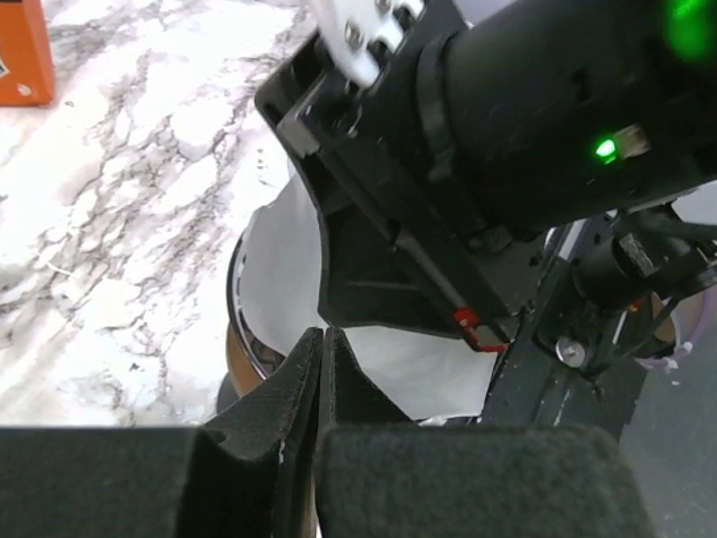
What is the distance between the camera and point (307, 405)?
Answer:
92 millimetres
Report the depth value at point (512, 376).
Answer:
454 millimetres
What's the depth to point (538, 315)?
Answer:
491 millimetres
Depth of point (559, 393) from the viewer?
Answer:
458 millimetres
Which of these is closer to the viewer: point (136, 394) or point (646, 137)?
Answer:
point (646, 137)
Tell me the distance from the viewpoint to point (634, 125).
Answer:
100 millimetres
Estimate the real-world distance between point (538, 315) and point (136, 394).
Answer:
355 millimetres
